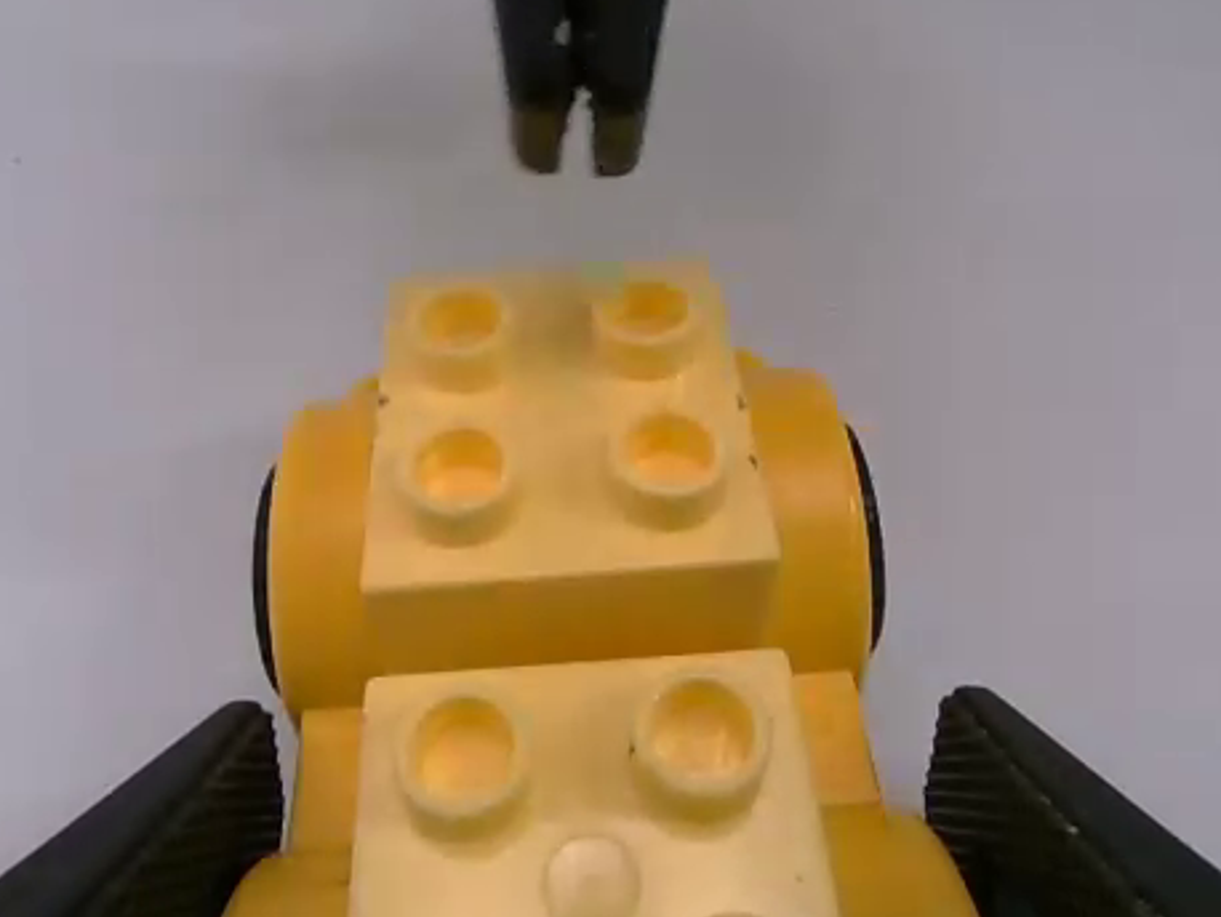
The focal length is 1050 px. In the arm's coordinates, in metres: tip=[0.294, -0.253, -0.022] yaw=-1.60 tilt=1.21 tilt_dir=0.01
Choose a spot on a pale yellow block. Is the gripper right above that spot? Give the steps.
Pale yellow block: pixel (561, 819)
Going straight down, the gripper lands at: (609, 755)
Offset right in the picture ≈ -0.002 m
Offset up in the picture ≈ -0.014 m
Picture right, in the arm's axes = (cos(yaw), sin(yaw)) = (cos(-1.60), sin(-1.60)) = (-0.029, -1.000)
Picture up, in the arm's axes = (-sin(yaw), cos(yaw)) = (1.000, -0.029)
Move = offset right · picture right + offset up · picture up = -0.002 · (-0.029, -1.000) + (-0.014) · (1.000, -0.029) = (-0.014, 0.002) m
Goal = tip + move = (0.294, -0.253) + (-0.014, 0.002) = (0.280, -0.251) m
Distance to move = √((-0.014)² + 0.002²) = 0.014 m
Lined up (within 0.02 m)? 0.014 < 0.02, so yes
